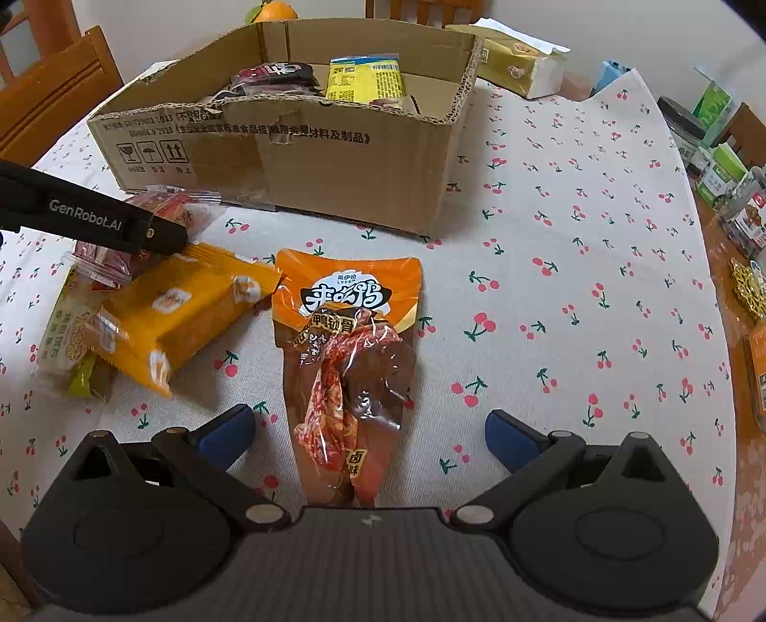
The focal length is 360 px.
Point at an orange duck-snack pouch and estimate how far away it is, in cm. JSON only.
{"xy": [344, 318], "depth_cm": 16.0}
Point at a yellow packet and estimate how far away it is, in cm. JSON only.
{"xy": [152, 325], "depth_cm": 13.5}
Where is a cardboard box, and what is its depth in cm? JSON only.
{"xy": [352, 161], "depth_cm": 16.2}
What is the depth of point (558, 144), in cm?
27.6
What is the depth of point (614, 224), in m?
0.222
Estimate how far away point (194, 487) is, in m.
0.063
